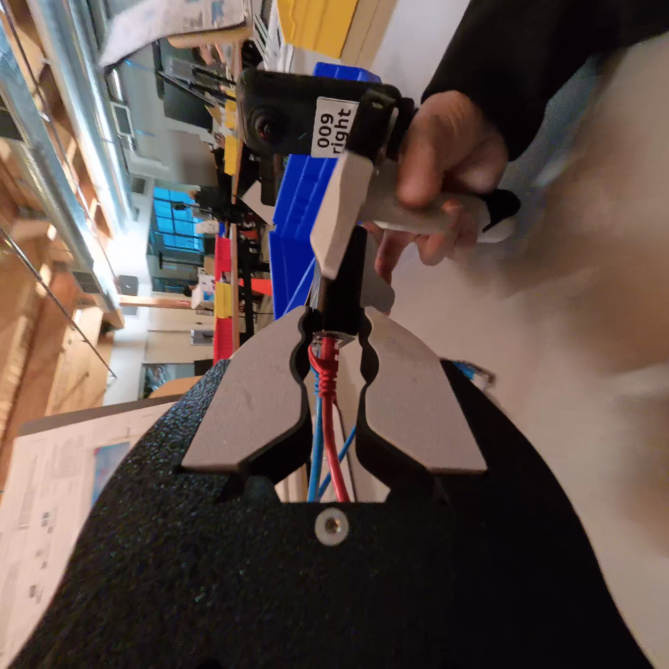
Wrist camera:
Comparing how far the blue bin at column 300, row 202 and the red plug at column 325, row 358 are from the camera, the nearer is the red plug.
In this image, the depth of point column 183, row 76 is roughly 74 inches.
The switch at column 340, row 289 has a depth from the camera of 5 inches.
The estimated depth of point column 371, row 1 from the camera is 16 inches.
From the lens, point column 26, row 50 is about 147 inches away.
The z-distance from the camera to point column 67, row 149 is 187 inches.
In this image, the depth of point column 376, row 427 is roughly 3 inches.
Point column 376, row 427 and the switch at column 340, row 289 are 3 inches apart.
